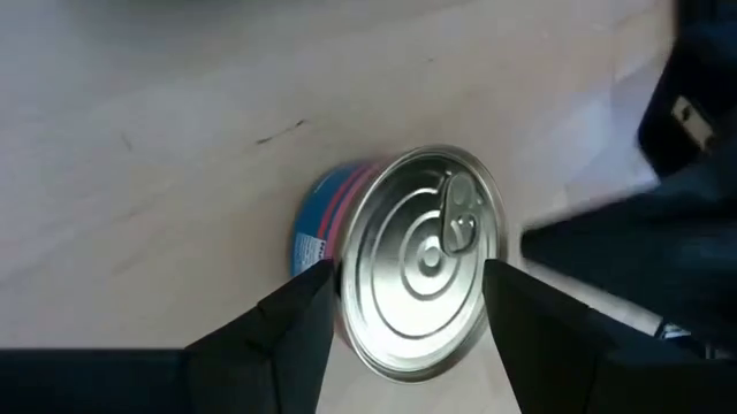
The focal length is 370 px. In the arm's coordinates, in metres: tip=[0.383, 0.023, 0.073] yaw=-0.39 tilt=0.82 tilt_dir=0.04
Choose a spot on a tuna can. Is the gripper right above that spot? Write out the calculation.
Tuna can: pixel (420, 276)
Where the gripper would land: (372, 270)
Offset right in the image ~ 0.021 m
Offset up in the image ~ -0.004 m
Image right, in the arm's axes = (cos(yaw), sin(yaw)) = (cos(-0.39), sin(-0.39)) = (0.925, -0.380)
Image up, in the arm's axes = (-sin(yaw), cos(yaw)) = (0.380, 0.925)
Move = offset right * image right + offset up * image up = 0.021 * (0.925, -0.380) + (-0.004) * (0.380, 0.925) = (0.018, -0.012) m
Target = tip + move = (0.383, 0.023) + (0.018, -0.012) = (0.401, 0.011) m
Length of the move = sqrt(0.018**2 + (-0.012)**2) = 0.022 m
Lined up (within 0.02 m)? 0.022 >= 0.02, so no
